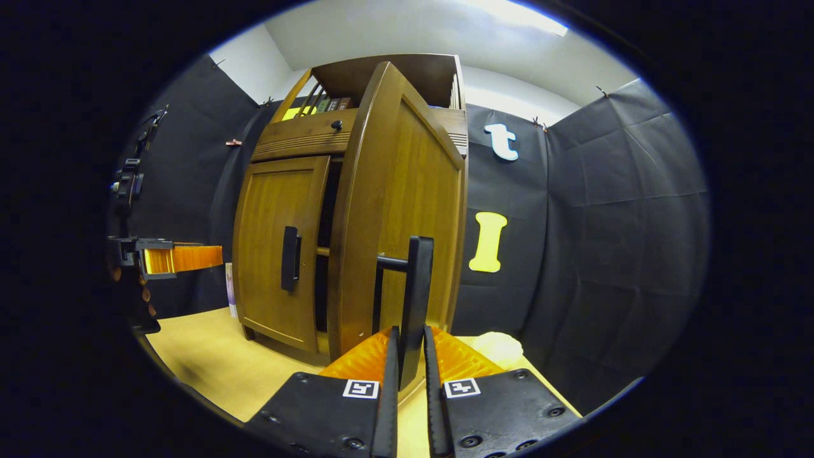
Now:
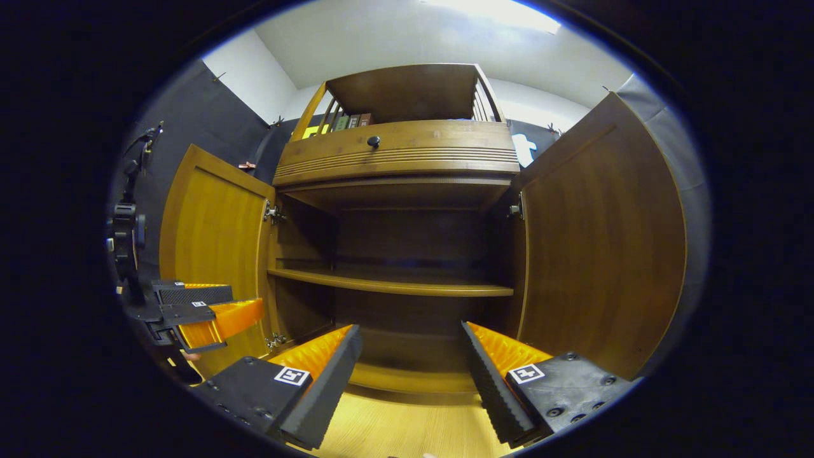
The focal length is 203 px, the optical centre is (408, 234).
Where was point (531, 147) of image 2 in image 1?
[510, 138]
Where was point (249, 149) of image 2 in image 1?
[237, 128]
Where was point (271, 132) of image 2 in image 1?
[259, 112]
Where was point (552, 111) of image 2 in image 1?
[542, 106]
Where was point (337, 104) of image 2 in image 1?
[321, 88]
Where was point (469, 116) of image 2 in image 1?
[447, 104]
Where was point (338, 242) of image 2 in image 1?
hidden
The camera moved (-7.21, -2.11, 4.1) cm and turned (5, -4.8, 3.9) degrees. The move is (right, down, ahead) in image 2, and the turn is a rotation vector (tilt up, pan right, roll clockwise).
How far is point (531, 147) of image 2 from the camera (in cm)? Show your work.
In image 1: (510, 138)
Lens distortion: too large to triangulate
Estimated depth ≈ 90.1 cm
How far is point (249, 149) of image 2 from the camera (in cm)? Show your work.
In image 1: (237, 128)
Lens distortion: too large to triangulate
Estimated depth ≈ 79.7 cm
